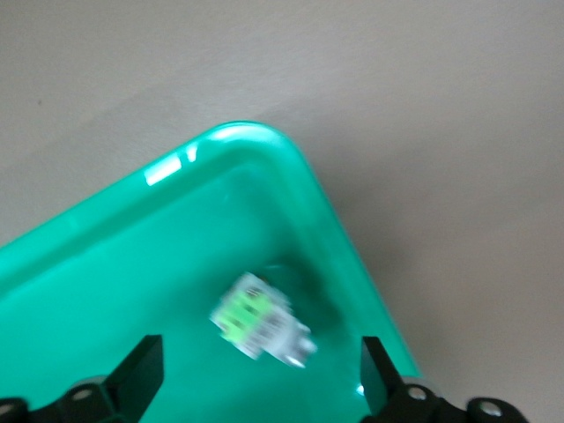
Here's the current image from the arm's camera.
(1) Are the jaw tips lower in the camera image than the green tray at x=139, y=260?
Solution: yes
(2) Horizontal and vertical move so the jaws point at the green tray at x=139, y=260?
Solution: left by 3.3 inches; up by 1.1 inches
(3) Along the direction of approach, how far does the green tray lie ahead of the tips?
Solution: about 2.4 inches
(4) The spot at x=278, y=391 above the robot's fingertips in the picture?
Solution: no
